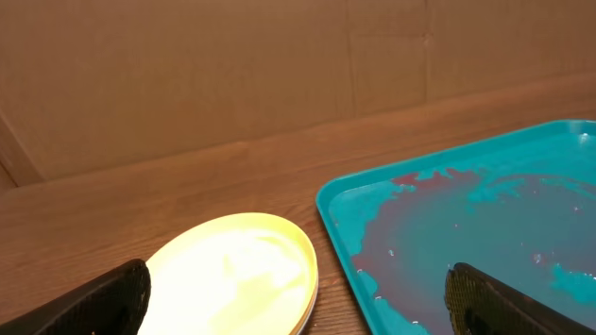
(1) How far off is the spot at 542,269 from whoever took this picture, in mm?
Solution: 259 mm
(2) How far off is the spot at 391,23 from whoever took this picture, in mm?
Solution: 550 mm
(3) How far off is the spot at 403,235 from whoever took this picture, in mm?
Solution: 321 mm
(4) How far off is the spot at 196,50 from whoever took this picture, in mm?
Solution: 540 mm
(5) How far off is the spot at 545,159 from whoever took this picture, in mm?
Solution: 387 mm
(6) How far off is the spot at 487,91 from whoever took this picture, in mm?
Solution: 618 mm
